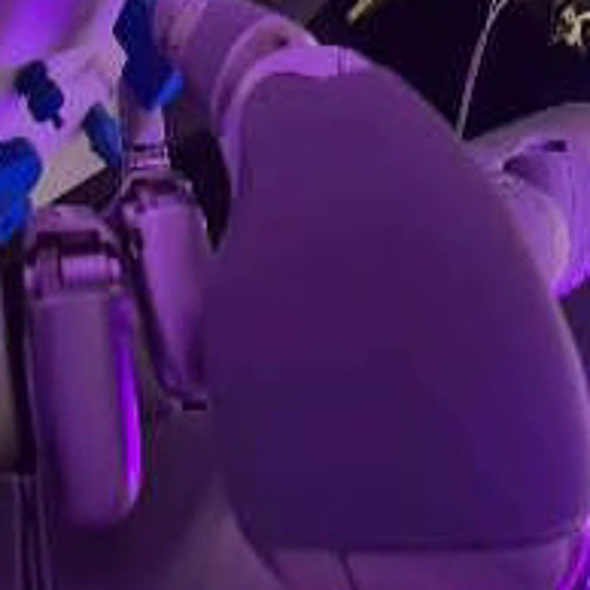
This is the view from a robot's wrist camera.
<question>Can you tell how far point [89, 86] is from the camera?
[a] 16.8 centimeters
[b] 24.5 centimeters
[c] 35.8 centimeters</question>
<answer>a</answer>
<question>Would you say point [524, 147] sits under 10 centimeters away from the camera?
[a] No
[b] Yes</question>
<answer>a</answer>
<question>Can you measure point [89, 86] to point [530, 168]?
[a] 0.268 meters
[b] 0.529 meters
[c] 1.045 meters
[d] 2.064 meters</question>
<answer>a</answer>
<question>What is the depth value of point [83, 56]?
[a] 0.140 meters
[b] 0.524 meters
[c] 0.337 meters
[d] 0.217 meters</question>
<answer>a</answer>
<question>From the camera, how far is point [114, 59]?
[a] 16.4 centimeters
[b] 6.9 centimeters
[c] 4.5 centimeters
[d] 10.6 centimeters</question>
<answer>a</answer>
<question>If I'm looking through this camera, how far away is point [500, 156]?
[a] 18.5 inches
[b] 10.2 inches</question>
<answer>b</answer>
